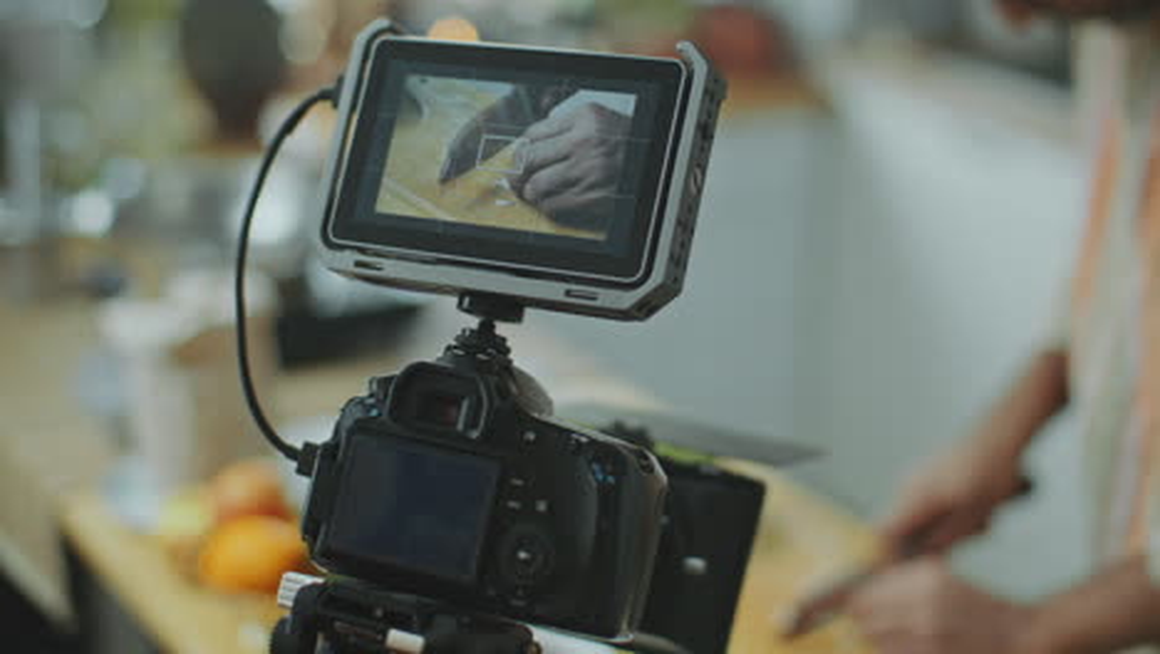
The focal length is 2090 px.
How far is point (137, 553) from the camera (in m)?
1.439
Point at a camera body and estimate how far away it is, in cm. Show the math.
Pixel: (487, 496)
Edge pixels: (323, 444), (653, 556)
Apparent size = sqrt((653 - 323)^2 + (556 - 444)^2) = 348 px
Real size ≈ 14.9 cm
Distance = focal length * real size / apparent size = 2090 * 14.9 / 348 = 89.5 cm
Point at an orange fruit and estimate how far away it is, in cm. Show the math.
Pixel: (251, 553)
Edge pixels: (199, 566), (303, 543)
Apparent size = sqrt((303 - 199)^2 + (566 - 543)^2) = 107 px
Real size ≈ 6.9 cm
Distance = focal length * real size / apparent size = 2090 * 6.9 / 107 = 134.8 cm
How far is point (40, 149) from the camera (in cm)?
191.7
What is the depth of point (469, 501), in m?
0.891
